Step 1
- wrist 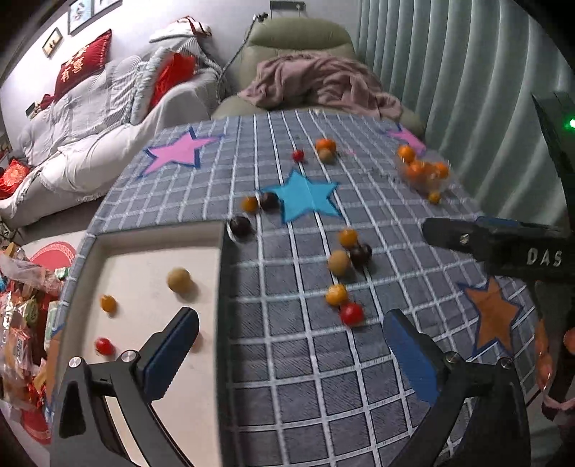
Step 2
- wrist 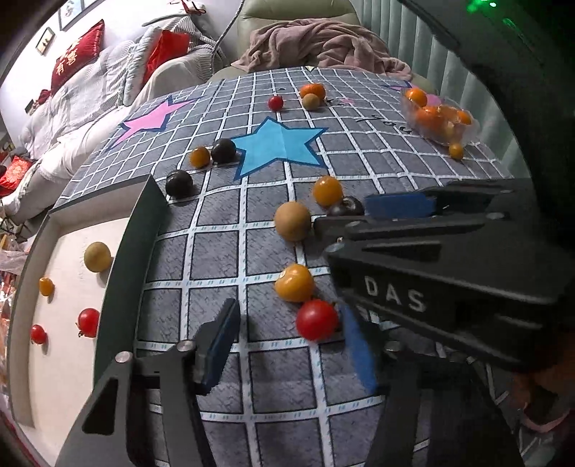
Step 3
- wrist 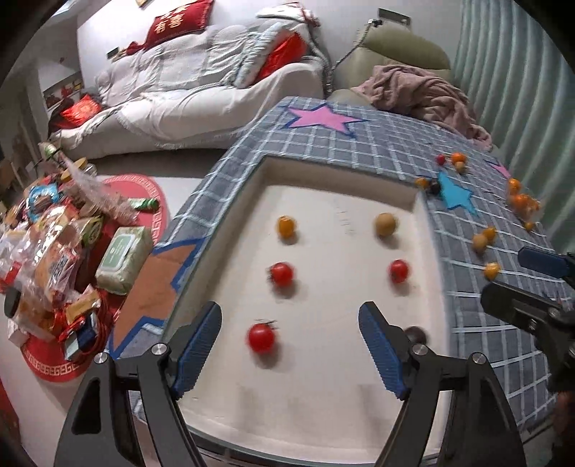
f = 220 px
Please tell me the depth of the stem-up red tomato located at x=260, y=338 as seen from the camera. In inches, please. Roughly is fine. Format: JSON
{"value_in": 6}
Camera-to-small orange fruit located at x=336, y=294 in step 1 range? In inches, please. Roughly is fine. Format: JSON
{"value_in": 8}
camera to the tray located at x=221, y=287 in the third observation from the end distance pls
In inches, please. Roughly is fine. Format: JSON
{"value_in": 8}
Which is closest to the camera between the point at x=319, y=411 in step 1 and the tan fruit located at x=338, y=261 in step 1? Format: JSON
{"value": "point at x=319, y=411 in step 1"}
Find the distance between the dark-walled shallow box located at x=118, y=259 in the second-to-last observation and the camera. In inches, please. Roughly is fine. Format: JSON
{"value_in": 4}
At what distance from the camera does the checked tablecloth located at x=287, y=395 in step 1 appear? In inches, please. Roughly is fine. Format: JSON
{"value_in": 6}
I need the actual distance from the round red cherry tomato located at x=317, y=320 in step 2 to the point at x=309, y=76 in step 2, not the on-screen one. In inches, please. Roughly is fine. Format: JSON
{"value_in": 20}
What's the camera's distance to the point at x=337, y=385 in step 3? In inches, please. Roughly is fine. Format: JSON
{"value_in": 5}
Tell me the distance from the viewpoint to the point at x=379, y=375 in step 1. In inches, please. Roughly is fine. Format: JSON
{"value_in": 7}
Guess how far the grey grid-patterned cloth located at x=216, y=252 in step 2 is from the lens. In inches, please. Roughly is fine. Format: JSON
{"value_in": 6}
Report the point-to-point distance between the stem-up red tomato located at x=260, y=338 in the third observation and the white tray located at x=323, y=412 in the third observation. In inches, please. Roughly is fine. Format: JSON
{"value_in": 3}
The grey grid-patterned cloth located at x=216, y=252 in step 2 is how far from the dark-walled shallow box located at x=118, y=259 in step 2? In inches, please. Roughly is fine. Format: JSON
{"value_in": 3}
